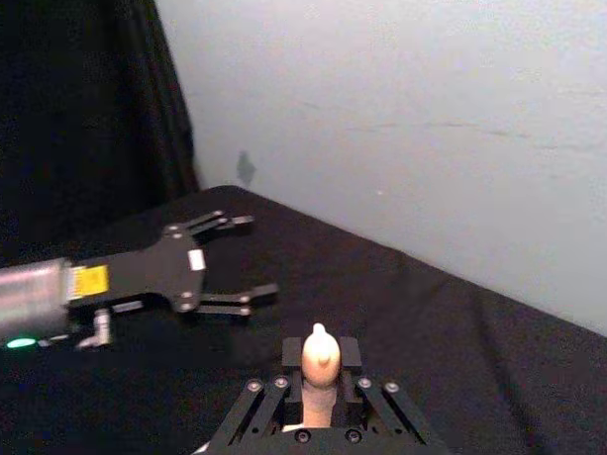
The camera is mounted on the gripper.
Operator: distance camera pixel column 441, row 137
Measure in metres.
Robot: Approximately 0.417 metres
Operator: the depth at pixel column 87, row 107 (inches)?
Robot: Approximately 29.9 inches
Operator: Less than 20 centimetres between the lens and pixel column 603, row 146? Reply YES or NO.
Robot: NO
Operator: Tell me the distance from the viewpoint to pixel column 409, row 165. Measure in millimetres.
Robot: Approximately 463 millimetres
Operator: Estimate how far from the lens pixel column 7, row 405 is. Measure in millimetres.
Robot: Approximately 357 millimetres
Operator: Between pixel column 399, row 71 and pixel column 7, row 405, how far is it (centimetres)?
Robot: Approximately 50.9 centimetres
